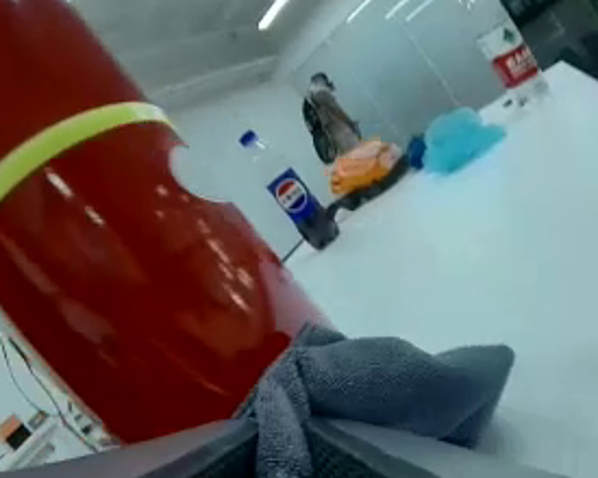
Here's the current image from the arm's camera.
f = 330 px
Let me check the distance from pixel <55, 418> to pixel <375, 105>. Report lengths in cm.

approximately 548.3 cm

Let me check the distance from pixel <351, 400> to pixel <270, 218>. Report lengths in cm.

approximately 482.8 cm

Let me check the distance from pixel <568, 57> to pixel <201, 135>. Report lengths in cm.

approximately 442.9 cm

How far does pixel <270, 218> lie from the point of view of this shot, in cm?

approximately 489.4 cm

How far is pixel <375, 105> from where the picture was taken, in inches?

approximately 200.8 in

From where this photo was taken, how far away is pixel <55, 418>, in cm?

approximately 132.8 cm

